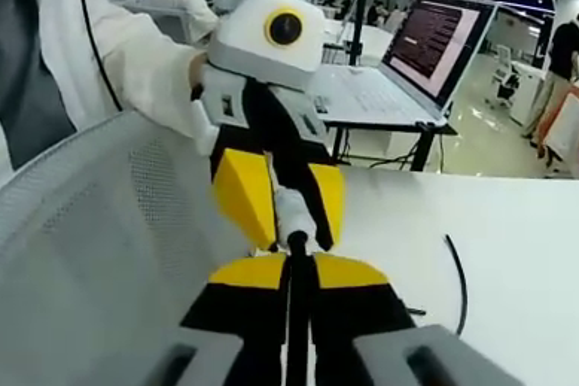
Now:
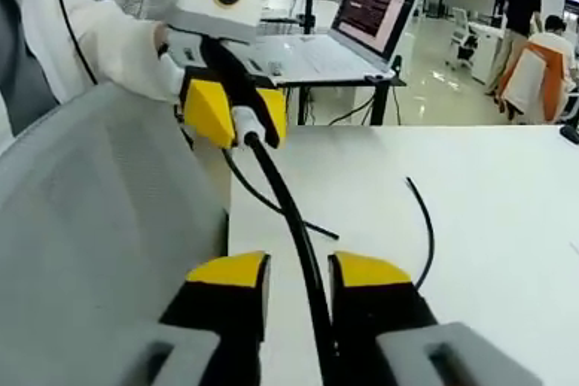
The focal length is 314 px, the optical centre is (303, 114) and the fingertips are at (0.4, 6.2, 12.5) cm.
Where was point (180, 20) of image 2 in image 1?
[222, 56]
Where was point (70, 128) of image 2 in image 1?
[85, 161]
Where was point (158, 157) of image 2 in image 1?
[183, 198]
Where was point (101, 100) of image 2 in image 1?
[124, 131]
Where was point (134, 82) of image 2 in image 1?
[163, 114]
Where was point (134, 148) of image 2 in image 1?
[158, 186]
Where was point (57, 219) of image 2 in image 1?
[63, 259]
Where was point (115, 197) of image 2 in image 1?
[130, 241]
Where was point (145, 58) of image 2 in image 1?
[177, 91]
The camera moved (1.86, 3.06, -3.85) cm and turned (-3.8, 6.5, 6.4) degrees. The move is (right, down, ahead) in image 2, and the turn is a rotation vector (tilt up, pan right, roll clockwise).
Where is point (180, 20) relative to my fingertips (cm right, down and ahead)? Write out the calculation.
In image 1: (222, 56)
Lens distortion: too large to triangulate
Depth by eye ≈ 23.8 cm
Right of the camera ≈ -10.2 cm
Down from the camera ≈ -7.8 cm
Offset = (right, down, depth) - fingertips = (-10.2, -7.8, 23.8) - (0.4, 6.2, 12.5) = (-10.6, -14.0, 11.3) cm
Between the fingers? no
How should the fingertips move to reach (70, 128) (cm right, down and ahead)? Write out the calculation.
In image 1: (85, 161)
Lens distortion: too large to triangulate
Depth by eye ≈ 21.2 cm
Right of the camera ≈ -19.7 cm
Down from the camera ≈ 1.2 cm
Offset = (right, down, depth) - fingertips = (-19.7, 1.2, 21.2) - (0.4, 6.2, 12.5) = (-20.1, -5.0, 8.7) cm
Between the fingers? no
